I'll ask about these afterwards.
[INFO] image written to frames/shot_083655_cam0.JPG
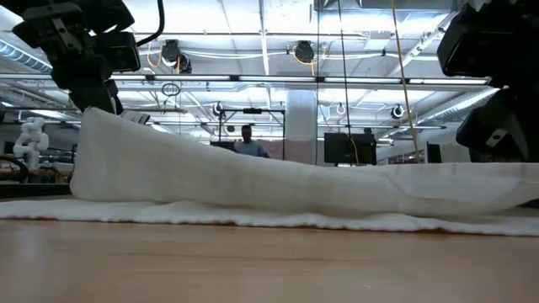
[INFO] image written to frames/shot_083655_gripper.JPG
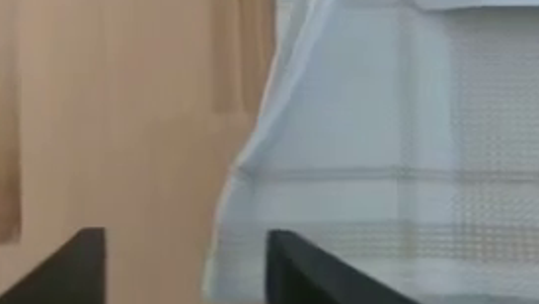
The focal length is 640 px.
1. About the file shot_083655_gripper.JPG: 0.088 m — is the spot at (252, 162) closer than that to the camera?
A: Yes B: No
B
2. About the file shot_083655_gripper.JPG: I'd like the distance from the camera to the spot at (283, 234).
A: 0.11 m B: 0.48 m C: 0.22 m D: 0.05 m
A
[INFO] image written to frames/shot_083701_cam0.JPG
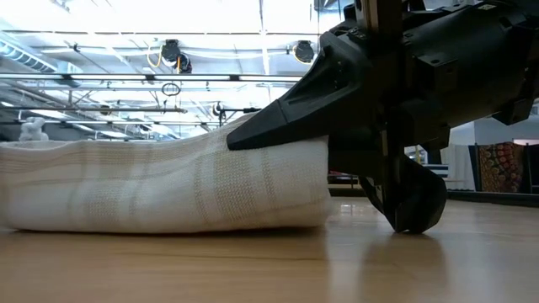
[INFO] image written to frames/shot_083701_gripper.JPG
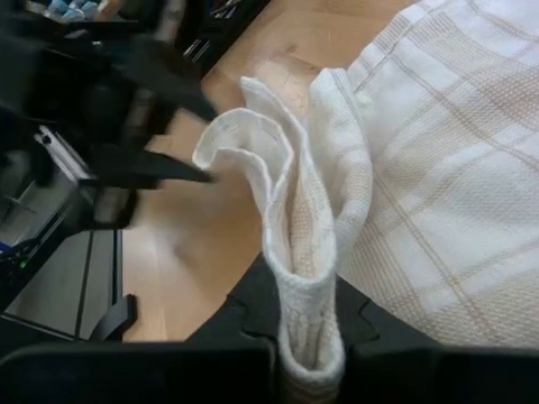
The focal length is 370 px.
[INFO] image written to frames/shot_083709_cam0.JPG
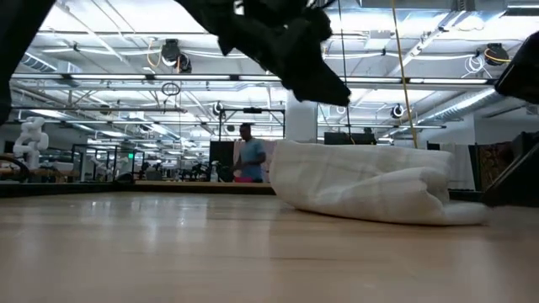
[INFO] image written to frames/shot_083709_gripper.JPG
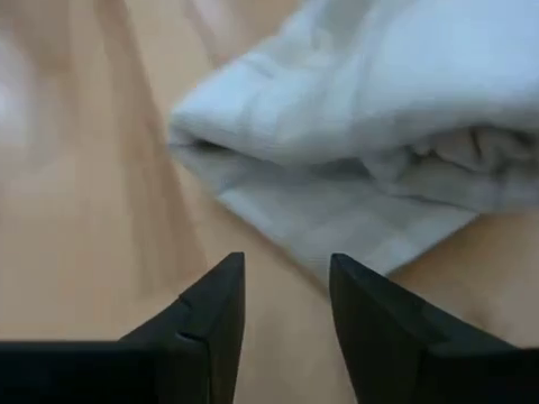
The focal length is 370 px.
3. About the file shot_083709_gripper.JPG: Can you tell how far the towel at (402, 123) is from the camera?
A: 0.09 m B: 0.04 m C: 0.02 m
A
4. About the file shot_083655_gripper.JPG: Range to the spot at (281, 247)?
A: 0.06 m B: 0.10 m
B
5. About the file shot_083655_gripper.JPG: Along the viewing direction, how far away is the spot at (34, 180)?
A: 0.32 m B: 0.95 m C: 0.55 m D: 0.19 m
D
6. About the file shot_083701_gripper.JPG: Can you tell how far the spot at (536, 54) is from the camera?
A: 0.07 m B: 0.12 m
B
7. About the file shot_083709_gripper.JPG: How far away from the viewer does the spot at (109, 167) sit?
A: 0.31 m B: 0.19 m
B
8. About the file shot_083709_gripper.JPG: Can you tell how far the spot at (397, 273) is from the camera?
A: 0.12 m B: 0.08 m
A
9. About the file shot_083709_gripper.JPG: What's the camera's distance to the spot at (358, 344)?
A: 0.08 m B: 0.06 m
A
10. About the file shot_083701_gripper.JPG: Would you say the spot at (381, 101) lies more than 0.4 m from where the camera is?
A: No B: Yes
A
